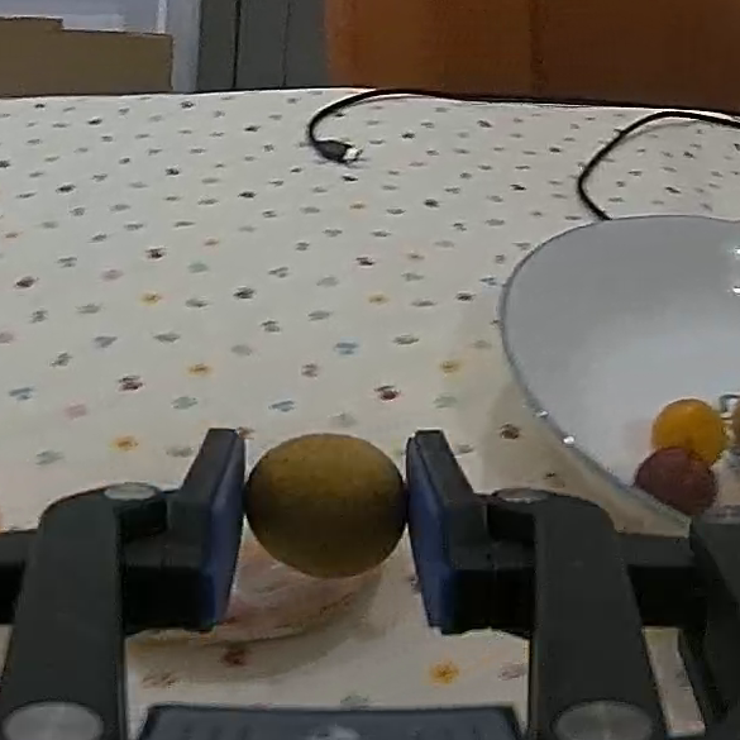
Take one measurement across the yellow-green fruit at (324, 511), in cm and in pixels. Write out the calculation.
True size ≈ 2.2 cm
Edges: (324, 434), (324, 578)
Size in the image = 578 - 434 = 144 px
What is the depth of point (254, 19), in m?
1.73
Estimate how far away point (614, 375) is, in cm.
32.7
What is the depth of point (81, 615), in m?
0.08
